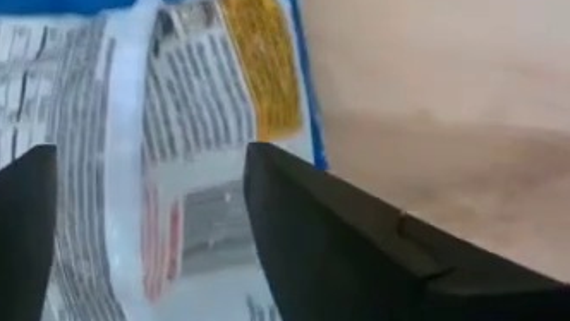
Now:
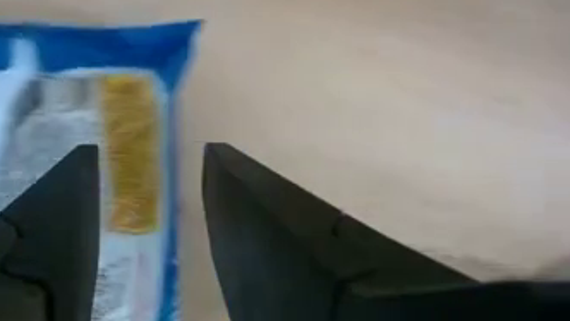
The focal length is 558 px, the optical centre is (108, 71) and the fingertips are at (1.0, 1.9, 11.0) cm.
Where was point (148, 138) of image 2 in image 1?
[279, 43]
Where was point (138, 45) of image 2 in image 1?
out of view
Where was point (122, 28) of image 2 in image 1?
out of view
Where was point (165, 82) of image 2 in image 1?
out of view
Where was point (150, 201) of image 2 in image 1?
[292, 102]
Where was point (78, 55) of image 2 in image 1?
out of view
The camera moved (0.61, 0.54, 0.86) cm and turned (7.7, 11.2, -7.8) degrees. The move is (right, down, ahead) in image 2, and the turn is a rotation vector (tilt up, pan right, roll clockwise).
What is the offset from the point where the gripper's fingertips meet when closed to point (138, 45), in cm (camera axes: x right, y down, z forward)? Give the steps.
In image 1: out of view, so can't triangulate
Depth by eye ≈ 13.9 cm
Right of the camera = (x − centre x) × depth / focal length = (138 − 108) × 13.9 / 558 = 0.7 cm
Down from the camera = (y − centre y) × depth / focal length = (45 − 71) × 13.9 / 558 = -0.6 cm
From the fingertips = (right, down, depth) − fingertips = (0.7, -0.6, 13.9) − (1.0, 1.9, 11.0) = (-0.3, -2.5, 2.9) cm
Between the fingers? no
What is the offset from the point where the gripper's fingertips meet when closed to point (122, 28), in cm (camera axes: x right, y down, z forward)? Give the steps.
In image 1: out of view, so can't triangulate
Depth by eye ≈ 14.1 cm
Right of the camera = (x − centre x) × depth / focal length = (122 − 108) × 14.1 / 558 = 0.4 cm
Down from the camera = (y − centre y) × depth / focal length = (28 − 71) × 14.1 / 558 = -1.1 cm
From the fingertips = (right, down, depth) − fingertips = (0.4, -1.1, 14.1) − (1.0, 1.9, 11.0) = (-0.6, -3.0, 3.1) cm
Between the fingers? no
